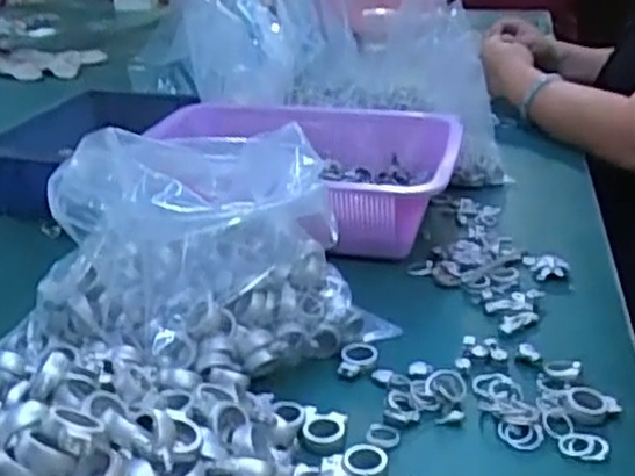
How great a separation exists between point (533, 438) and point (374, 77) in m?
0.595

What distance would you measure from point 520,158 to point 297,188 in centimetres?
44.6

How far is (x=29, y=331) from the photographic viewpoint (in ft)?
1.916

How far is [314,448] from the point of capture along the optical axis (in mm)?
500

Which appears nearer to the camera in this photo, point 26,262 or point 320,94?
point 26,262

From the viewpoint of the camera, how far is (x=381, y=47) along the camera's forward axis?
51.90 inches

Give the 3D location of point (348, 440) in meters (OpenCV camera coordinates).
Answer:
(0.019, 0.122, 0.500)

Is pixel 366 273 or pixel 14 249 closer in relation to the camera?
pixel 366 273

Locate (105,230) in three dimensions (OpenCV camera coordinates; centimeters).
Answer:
(-12.5, -0.4, 48.7)

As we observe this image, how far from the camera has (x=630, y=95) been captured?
88.3 cm

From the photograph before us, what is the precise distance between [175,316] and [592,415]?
272 mm

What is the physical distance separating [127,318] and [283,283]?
112 millimetres

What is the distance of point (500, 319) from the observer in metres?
0.620

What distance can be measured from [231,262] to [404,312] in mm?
140

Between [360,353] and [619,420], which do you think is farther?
[360,353]

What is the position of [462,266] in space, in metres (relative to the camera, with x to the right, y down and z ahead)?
(0.122, 0.024, 0.699)

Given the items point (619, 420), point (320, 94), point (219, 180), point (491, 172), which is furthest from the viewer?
point (320, 94)

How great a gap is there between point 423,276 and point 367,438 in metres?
0.208

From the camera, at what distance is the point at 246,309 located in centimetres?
56.9

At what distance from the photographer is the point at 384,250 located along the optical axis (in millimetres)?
704

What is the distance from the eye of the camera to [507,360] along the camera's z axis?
1.876 ft

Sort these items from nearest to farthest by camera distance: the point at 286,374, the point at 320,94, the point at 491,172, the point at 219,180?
the point at 286,374 < the point at 219,180 < the point at 491,172 < the point at 320,94

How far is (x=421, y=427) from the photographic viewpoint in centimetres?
51.7
